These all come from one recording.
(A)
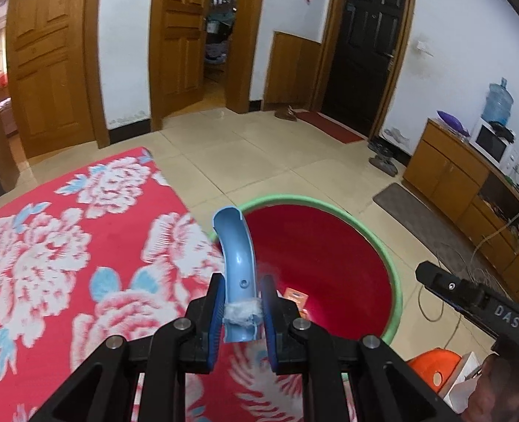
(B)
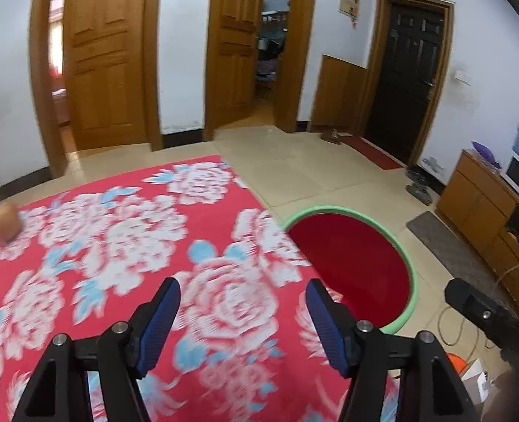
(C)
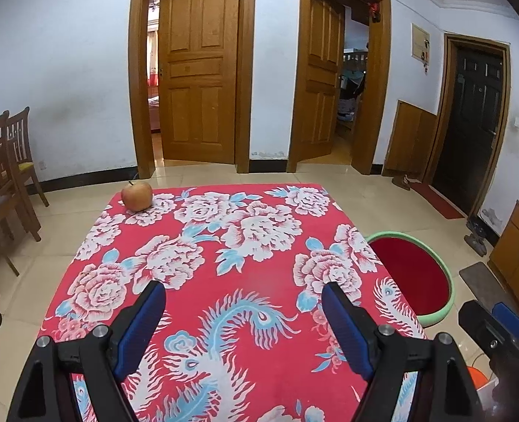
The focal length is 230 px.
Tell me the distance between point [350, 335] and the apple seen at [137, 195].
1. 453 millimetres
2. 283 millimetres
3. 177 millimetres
1.
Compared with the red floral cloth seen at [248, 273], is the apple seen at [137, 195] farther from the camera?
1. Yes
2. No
1.
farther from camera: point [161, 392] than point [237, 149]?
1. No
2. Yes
1.
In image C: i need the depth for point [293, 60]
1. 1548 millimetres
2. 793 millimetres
1.
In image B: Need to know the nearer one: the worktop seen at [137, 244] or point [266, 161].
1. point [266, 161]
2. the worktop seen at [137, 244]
2.
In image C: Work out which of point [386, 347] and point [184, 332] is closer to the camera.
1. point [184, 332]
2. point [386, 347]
2.
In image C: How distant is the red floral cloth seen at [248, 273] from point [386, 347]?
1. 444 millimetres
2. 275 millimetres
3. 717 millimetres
2.
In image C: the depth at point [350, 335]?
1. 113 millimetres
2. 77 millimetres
2.
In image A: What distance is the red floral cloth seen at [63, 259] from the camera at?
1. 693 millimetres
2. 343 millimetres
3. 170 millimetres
3.
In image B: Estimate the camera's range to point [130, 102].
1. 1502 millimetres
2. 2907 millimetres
1.
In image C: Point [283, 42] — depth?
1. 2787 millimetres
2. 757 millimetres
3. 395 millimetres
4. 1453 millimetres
4.
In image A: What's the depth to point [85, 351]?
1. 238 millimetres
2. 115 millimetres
2.
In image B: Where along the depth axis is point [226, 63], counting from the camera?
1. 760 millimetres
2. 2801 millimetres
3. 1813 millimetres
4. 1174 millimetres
3.
